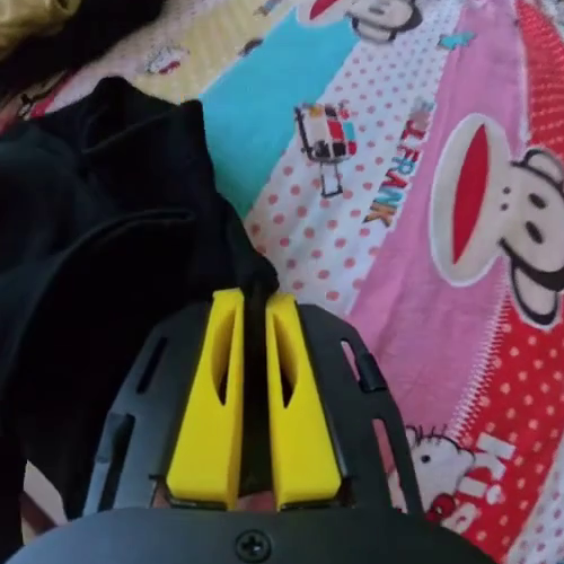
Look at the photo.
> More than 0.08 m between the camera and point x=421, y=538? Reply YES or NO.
NO
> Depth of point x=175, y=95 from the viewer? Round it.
Point x=175, y=95 sits about 0.27 m away.
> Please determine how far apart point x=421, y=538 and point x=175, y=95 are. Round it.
I get 0.35 m.
